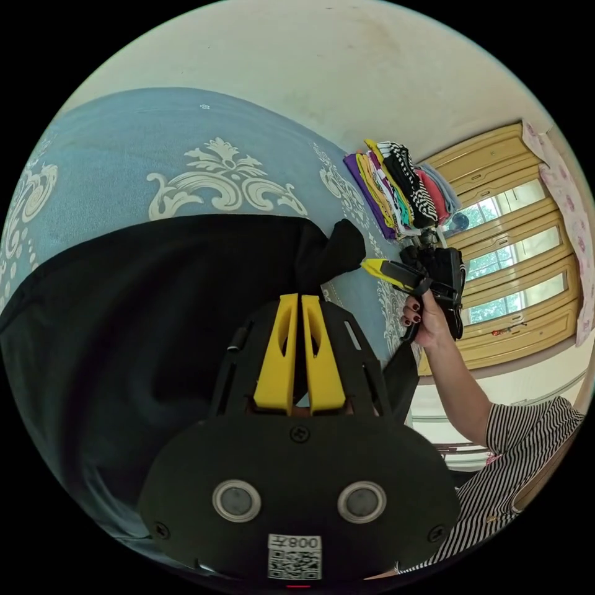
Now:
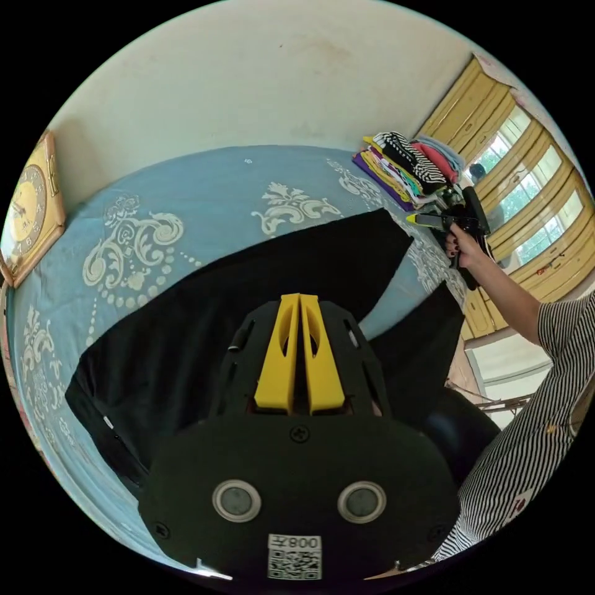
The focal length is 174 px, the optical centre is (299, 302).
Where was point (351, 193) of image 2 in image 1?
[331, 193]
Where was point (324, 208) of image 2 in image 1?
[283, 199]
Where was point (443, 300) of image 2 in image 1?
[403, 362]
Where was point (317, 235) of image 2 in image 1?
[250, 240]
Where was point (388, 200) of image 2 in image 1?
[370, 219]
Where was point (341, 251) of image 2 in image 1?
[286, 281]
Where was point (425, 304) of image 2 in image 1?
[385, 372]
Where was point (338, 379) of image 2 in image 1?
on the gripper
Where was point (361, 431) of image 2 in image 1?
on the gripper
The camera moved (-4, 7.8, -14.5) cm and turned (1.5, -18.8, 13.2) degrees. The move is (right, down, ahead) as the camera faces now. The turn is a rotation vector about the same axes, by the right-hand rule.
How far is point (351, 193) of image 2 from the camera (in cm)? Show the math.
In image 1: (331, 193)
Lens distortion: too large to triangulate
Estimated depth ~ 45.3 cm
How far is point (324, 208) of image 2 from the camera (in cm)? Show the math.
In image 1: (283, 199)
Lens distortion: too large to triangulate
Estimated depth ~ 37.3 cm
